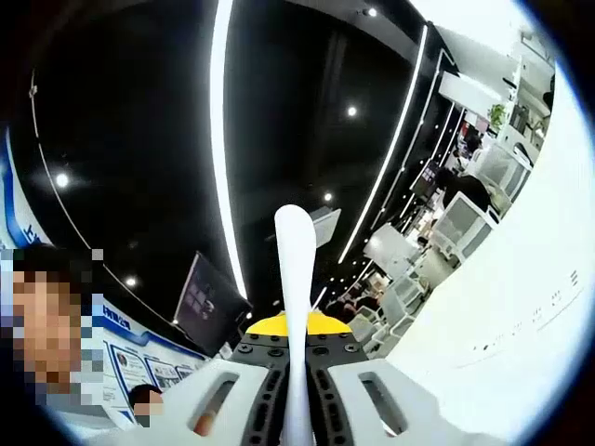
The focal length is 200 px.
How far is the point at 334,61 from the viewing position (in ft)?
6.313

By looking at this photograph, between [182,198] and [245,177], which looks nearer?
[182,198]

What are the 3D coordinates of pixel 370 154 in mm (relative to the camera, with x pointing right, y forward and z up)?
(1530, 3746, 1504)

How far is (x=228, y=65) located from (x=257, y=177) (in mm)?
1547

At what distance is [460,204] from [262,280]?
3.977 metres

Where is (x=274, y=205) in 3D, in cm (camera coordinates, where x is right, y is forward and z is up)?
(-37.5, 311.5, 32.0)

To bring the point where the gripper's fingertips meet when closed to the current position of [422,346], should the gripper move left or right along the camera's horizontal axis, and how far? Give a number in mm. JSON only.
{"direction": "right", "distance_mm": 357}

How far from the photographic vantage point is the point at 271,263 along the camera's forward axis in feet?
13.383

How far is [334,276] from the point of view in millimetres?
6373

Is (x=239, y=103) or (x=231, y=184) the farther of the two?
(x=231, y=184)

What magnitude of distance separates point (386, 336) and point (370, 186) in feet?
11.628

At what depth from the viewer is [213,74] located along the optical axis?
1.036 m

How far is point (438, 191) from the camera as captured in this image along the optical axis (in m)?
2.351

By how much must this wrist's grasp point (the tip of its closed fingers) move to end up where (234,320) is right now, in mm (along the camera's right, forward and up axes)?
(-299, 656, -374)

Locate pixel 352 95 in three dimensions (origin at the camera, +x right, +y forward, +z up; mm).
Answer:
(887, 2569, 2118)

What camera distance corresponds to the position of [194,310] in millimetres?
872

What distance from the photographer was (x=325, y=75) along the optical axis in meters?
2.056

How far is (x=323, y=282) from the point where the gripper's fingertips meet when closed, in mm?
6543

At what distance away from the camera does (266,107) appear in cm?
198.9

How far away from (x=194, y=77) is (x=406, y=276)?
4174 mm

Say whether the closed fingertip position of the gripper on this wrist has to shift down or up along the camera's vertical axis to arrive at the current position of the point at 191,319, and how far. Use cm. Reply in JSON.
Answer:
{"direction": "down", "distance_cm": 47.2}

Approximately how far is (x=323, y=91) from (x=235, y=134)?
1.369 meters

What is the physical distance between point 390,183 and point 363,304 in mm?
3387

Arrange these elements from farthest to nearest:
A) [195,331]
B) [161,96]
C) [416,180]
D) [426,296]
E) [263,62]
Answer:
1. [426,296]
2. [416,180]
3. [263,62]
4. [161,96]
5. [195,331]

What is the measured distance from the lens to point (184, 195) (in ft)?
6.736

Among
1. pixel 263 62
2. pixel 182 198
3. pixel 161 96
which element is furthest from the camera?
pixel 182 198

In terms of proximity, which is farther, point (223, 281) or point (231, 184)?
point (231, 184)
